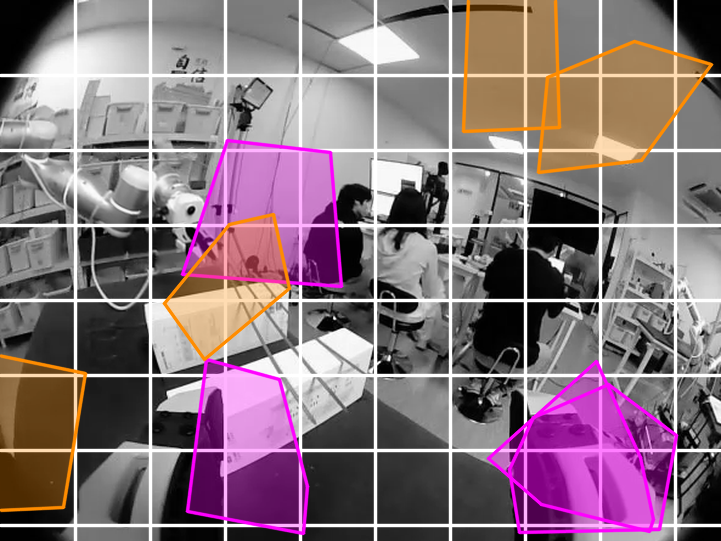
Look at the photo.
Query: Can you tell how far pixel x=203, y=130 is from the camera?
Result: 1431 millimeters.
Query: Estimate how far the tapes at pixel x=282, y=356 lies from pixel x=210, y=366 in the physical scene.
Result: 196 millimeters.
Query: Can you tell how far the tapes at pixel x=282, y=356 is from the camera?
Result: 300 millimeters.
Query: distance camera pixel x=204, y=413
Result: 65 millimeters.
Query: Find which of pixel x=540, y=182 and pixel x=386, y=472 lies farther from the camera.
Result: Pixel x=540, y=182.
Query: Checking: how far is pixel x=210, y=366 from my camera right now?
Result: 378 millimeters.
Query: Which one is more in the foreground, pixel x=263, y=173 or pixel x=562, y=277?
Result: Pixel x=562, y=277.
